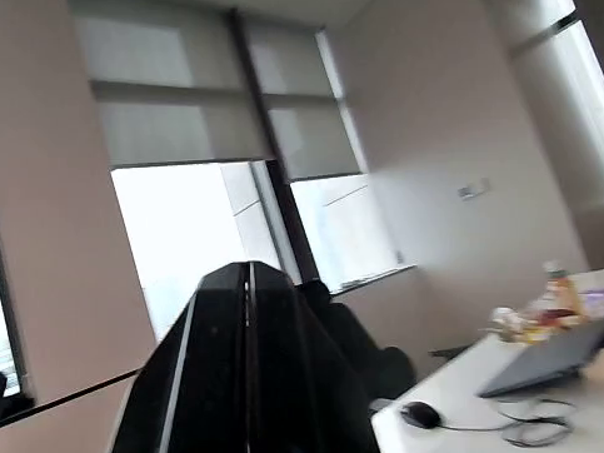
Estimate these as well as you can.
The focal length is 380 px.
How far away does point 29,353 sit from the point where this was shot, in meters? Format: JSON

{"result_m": 1.226}

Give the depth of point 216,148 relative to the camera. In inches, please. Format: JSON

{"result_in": 84.0}

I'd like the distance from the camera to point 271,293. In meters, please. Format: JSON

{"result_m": 0.073}

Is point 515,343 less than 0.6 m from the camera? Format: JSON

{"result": false}

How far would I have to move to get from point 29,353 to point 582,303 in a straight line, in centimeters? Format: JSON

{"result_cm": 178.5}

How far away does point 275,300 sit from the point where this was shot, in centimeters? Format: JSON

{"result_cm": 7.1}

